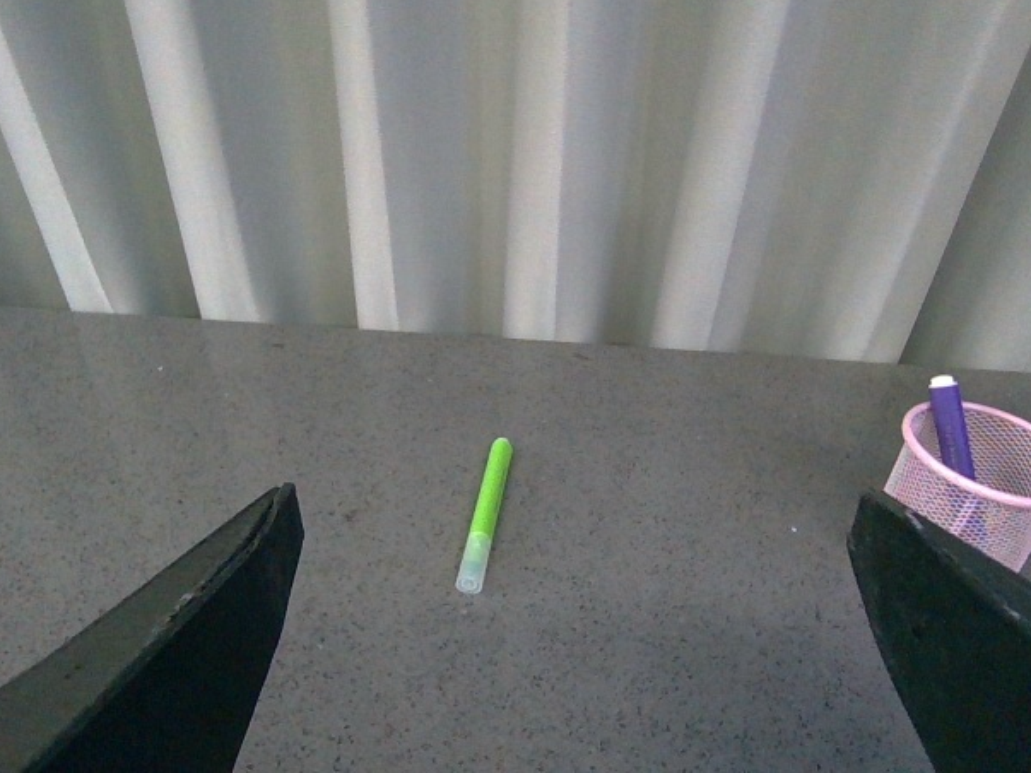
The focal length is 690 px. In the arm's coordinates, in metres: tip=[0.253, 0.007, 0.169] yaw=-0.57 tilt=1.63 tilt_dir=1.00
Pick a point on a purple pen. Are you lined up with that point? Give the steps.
Purple pen: at (946, 404)
Spot straight below the gripper: below the image
Offset right in the image ≈ 0.258 m
Offset up in the image ≈ 0.267 m
Image right, in the arm's axes = (cos(yaw), sin(yaw)) = (cos(-0.57), sin(-0.57)) = (0.842, -0.540)
Image up, in the arm's axes = (-sin(yaw), cos(yaw)) = (0.540, 0.842)
Move = offset right * image right + offset up * image up = 0.258 * (0.842, -0.540) + 0.267 * (0.540, 0.842) = (0.361, 0.085) m
New position = tip + move = (0.253, 0.007) + (0.361, 0.085) = (0.614, 0.092) m
Distance to move = sqrt(0.361^2 + 0.085^2) = 0.371 m
Lined up (within 0.02 m)? 0.371 >= 0.02, so no
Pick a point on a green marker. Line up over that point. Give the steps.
Green marker: at (479, 542)
Spot straight below the gripper: below the image
Offset right in the image ≈ -0.018 m
Offset up in the image ≈ 0.247 m
Image right, in the arm's axes = (cos(yaw), sin(yaw)) = (cos(-0.57), sin(-0.57)) = (0.842, -0.540)
Image up, in the arm's axes = (-sin(yaw), cos(yaw)) = (0.540, 0.842)
Move = offset right * image right + offset up * image up = -0.018 * (0.842, -0.540) + 0.247 * (0.540, 0.842) = (0.118, 0.218) m
New position = tip + move = (0.253, 0.007) + (0.118, 0.218) = (0.371, 0.225) m
Distance to move = sqrt(0.118^2 + 0.218^2) = 0.248 m
Lined up before the move (within 0.02 m)? 0.248 >= 0.02, so no
